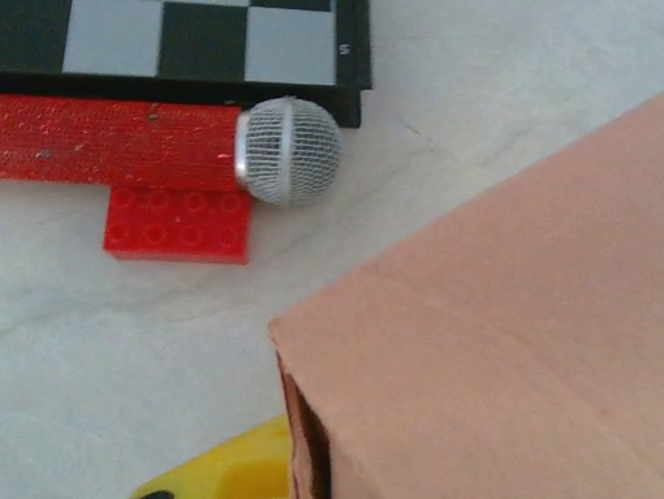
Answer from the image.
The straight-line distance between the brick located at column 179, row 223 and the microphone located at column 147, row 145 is 4 cm.
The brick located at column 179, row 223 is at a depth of 23 cm.
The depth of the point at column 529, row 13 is 31 cm.
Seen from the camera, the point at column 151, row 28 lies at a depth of 23 cm.
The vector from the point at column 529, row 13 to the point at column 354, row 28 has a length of 13 cm.
